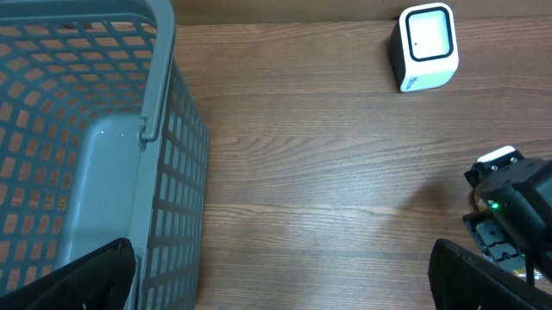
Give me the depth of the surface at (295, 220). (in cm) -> 47.1 cm.
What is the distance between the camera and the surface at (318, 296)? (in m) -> 0.435 m.
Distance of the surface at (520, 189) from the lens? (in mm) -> 235 mm.
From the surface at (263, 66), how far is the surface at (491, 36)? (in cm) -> 45.0 cm.
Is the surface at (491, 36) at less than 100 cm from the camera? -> Yes.
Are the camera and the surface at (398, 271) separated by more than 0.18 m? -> Yes.
